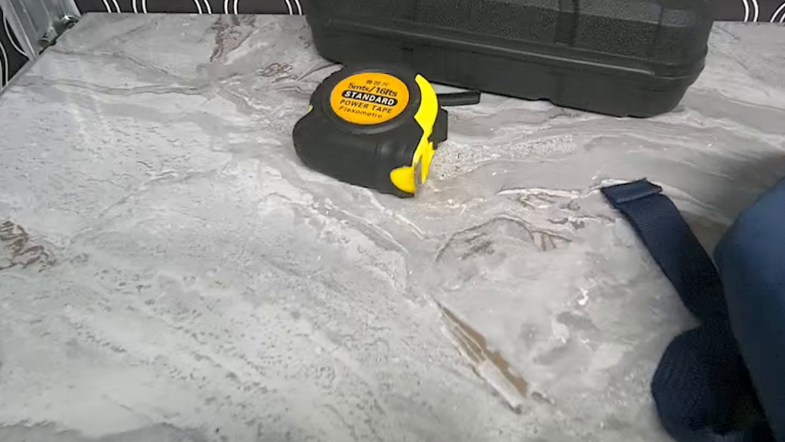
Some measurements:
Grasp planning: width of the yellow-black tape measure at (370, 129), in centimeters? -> Approximately 7.1 centimeters.
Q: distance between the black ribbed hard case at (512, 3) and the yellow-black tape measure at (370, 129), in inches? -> Approximately 4.6 inches.
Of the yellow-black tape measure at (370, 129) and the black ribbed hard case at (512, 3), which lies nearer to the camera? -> The yellow-black tape measure.
